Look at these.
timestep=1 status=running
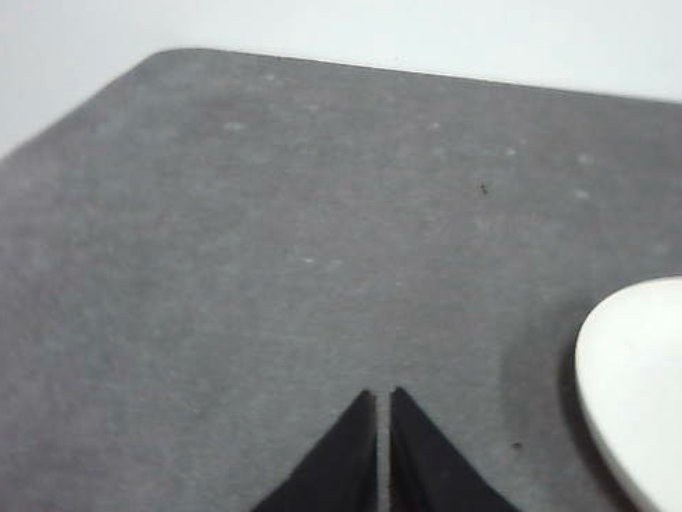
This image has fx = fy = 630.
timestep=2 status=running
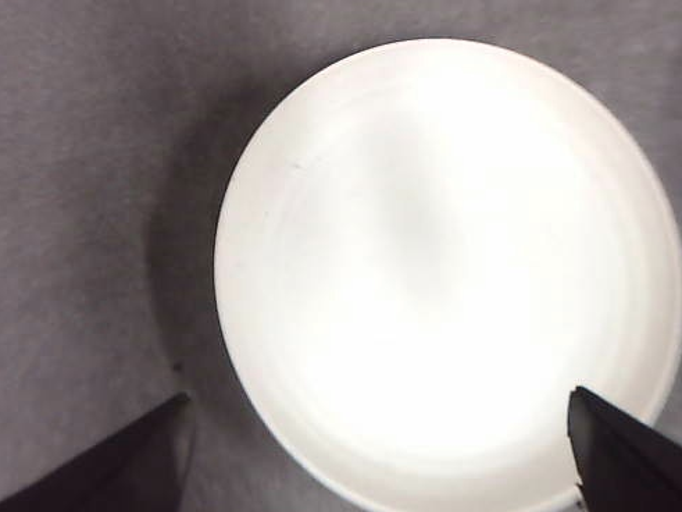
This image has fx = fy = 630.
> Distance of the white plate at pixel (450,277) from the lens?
28.7 centimetres
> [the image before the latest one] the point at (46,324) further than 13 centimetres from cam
yes
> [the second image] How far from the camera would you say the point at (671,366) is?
27.0 centimetres
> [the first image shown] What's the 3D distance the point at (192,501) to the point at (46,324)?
12.8 centimetres
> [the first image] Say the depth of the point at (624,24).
64.9 centimetres
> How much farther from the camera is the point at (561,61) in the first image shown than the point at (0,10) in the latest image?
38.8 centimetres
